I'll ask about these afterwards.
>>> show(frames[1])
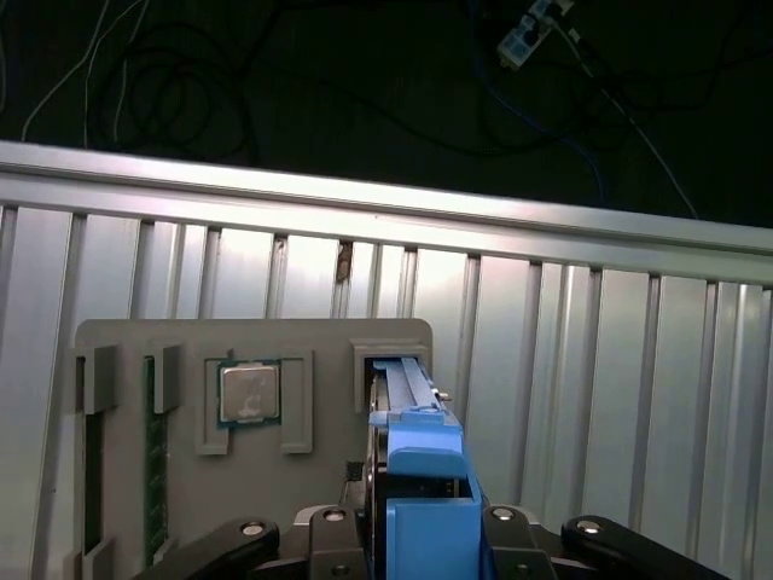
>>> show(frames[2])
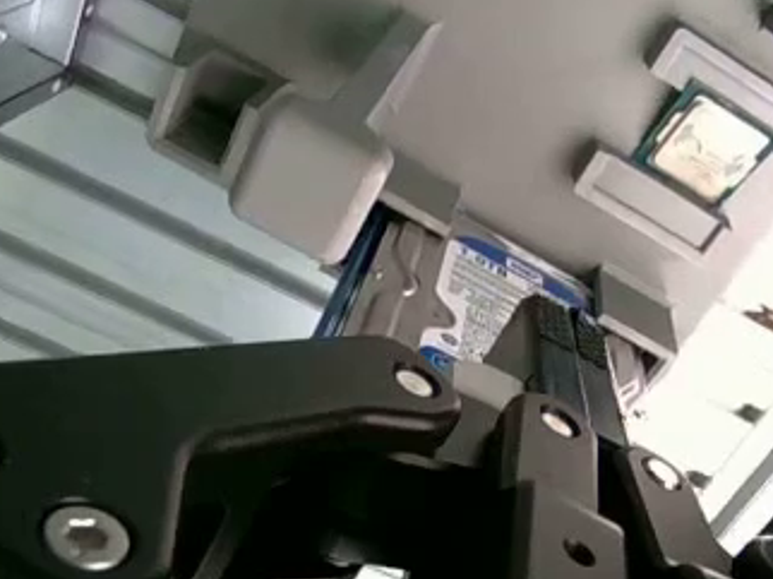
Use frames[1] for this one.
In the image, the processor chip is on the left.
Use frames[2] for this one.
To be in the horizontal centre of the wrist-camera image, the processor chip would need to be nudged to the left.
